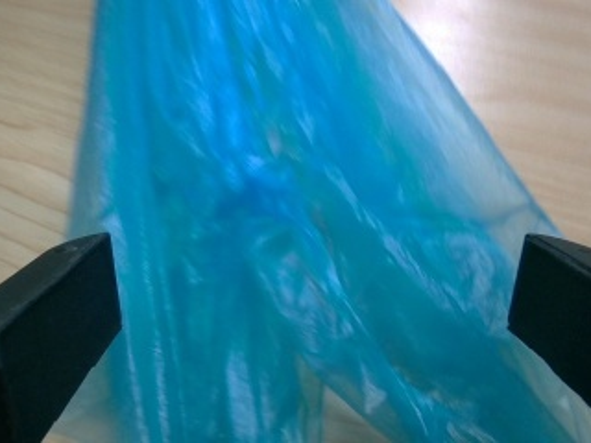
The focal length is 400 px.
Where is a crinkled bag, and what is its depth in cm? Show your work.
Location: (296, 229)
Opposite edges: (69, 221), (551, 221)
Size in the image = 551 − 69 = 482 px
True size ≈ 17.8 cm
Depth = focal length × true size ÷ size in the image = 400 × 17.8 ÷ 482 = 14.8 cm
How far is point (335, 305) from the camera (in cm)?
13.0
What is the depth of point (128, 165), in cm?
15.5
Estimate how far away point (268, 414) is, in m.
0.112
